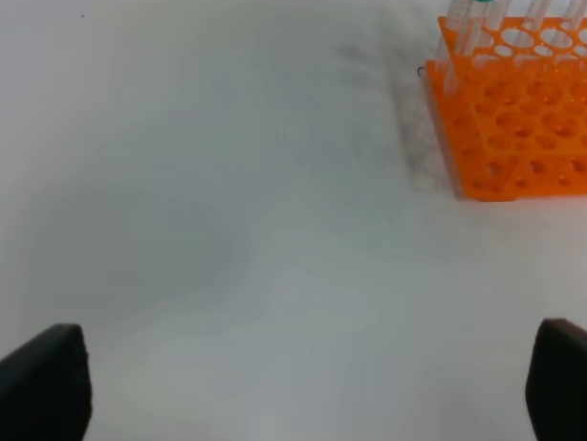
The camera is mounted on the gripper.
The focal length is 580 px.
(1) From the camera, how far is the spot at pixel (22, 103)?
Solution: The camera is 13.2 inches from the spot at pixel (22, 103).
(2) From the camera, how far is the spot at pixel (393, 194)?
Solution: The camera is 12.1 inches from the spot at pixel (393, 194).
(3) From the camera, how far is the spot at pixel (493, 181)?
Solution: The camera is 11.5 inches from the spot at pixel (493, 181).
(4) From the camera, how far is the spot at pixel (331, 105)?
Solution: The camera is 13.7 inches from the spot at pixel (331, 105).
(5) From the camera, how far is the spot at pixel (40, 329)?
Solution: The camera is 9.9 inches from the spot at pixel (40, 329).
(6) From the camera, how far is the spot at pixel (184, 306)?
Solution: The camera is 10.3 inches from the spot at pixel (184, 306).
